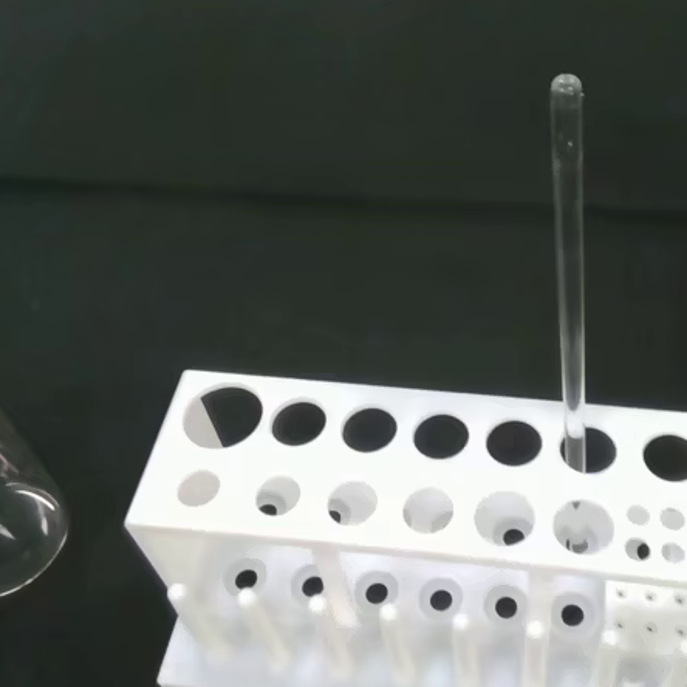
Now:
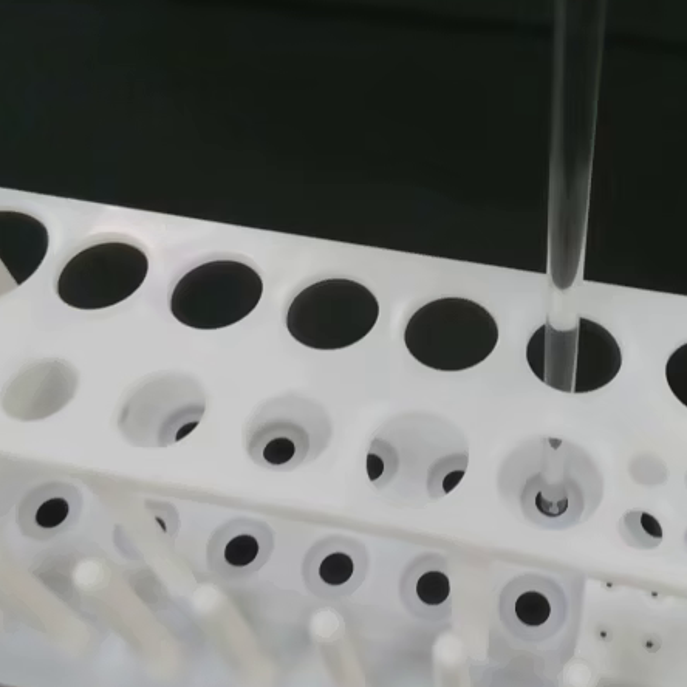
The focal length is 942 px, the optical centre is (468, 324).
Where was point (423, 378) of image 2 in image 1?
[501, 471]
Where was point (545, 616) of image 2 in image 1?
[581, 619]
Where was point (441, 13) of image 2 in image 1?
[459, 199]
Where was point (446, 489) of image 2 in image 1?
[506, 542]
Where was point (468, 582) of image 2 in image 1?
[538, 592]
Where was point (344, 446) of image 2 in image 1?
[462, 515]
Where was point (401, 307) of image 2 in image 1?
[482, 429]
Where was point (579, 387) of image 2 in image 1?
[591, 470]
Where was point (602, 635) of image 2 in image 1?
[619, 625]
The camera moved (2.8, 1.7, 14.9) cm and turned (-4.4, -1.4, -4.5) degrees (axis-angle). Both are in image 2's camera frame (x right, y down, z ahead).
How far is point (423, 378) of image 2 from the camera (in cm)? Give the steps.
Same point in image 1: (501, 471)
Lens distortion: small
Corrected for the turn = (501, 471) rotated by (4.4, 1.4, 4.5) degrees = (515, 401)
Parallax in x = 515 - 423 = 92 px
Pixels from centre = 515 - 468 = 47 px
Depth = (focal length * move right - pixels from centre * move ahead) / parallax = (942 * 2.8 - 47 * 14.9) / 92 = (2637.6 - 700.3) / 92 = 1937.3 / 92 = 21.1 cm
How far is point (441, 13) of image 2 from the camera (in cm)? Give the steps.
Same point in image 1: (459, 199)
Lens distortion: small
Corrected for the turn = (459, 199) rotated by (4.4, 1.4, 4.5) degrees = (495, 125)
Parallax in y = 125 - 13 = 112 px
Pixels from centre = 125 - 324 = -199 px
Depth = (focal length * move down - pixels from centre * move ahead) / parallax = (942 * 1.7 - (-199) * 14.9) / 112 = (1601.4 - (-2965.1)) / 112 = 4566.5 / 112 = 40.8 cm
